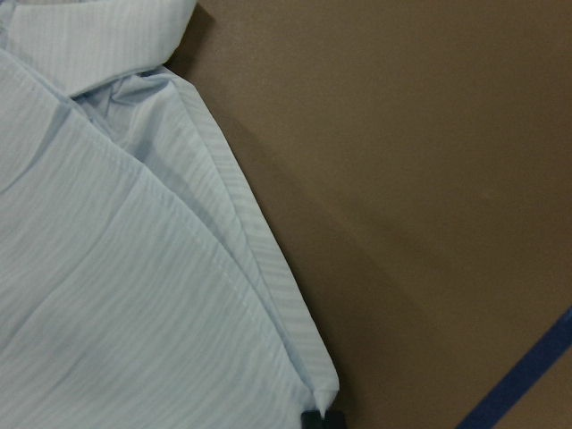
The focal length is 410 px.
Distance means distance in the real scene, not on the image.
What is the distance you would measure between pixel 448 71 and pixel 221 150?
10.9 centimetres

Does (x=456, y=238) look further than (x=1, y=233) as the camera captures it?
No

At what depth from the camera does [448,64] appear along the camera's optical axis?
0.18m

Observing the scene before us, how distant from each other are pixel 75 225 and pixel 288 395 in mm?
128

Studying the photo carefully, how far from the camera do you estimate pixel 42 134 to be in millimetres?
210

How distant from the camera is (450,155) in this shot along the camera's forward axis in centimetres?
18.0

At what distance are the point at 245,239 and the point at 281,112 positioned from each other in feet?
0.20

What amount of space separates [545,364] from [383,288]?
0.226 ft

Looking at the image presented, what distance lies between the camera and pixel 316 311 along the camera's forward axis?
7.16 inches

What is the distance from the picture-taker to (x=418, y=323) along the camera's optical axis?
17.4 cm

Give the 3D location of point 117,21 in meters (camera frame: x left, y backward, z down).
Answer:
(0.085, -0.206, -0.096)

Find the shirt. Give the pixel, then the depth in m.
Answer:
(116, 295), 0.194 m

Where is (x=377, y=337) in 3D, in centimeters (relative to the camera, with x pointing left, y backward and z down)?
(-3.9, -17.7, 5.3)

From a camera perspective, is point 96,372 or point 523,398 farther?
point 96,372

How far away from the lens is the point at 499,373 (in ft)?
0.55

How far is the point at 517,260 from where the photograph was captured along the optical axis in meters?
0.17

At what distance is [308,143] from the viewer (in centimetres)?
19.1
